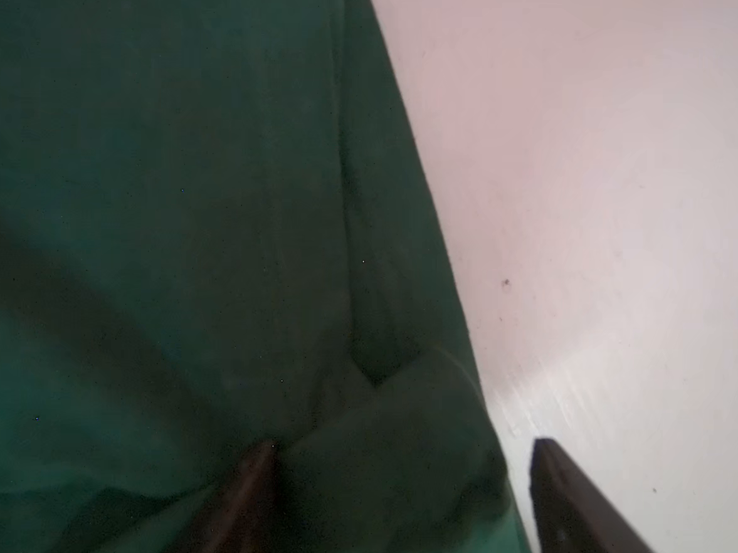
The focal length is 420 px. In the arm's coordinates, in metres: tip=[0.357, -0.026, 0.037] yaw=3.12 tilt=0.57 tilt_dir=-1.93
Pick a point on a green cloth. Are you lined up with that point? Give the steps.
Green cloth: pixel (135, 272)
Where the gripper would land: (379, 427)
Error right in the image ≈ -0.058 m
Error up in the image ≈ 0.040 m
Image right, in the arm's axes = (cos(yaw), sin(yaw)) = (cos(3.12), sin(3.12)) = (-1.000, 0.022)
Image up, in the arm's axes = (-sin(yaw), cos(yaw)) = (-0.022, -1.000)
Move = error right × image right + error up × image up = -0.058 × (-1.000, 0.022) + 0.040 × (-0.022, -1.000) = (0.057, -0.041) m
Target = tip + move = (0.357, -0.026) + (0.057, -0.041) = (0.414, -0.067) m
Length of the move = √(0.057² + (-0.041)²) = 0.070 m
Lined up (within 0.02 m)? 0.070 ≥ 0.02, so no
